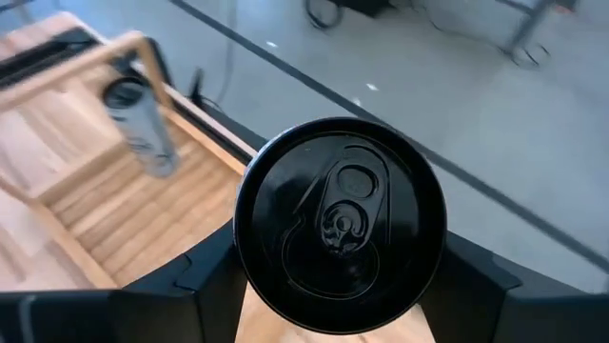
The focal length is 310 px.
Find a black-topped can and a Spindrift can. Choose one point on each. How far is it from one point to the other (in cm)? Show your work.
Black-topped can: pixel (339, 222), depth ≈ 8.6 cm
Spindrift can: pixel (127, 96), depth ≈ 37.4 cm
Difference across the image ≈ 24.6 cm
Depth difference = 37.4 - 8.6 = 28.8 cm
Distance = √(difference across the image² + depth difference²) = √(24.6² + 28.8²) = 37.9 cm
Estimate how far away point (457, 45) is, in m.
2.11
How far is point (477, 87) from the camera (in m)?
1.90
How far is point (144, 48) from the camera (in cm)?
43.7
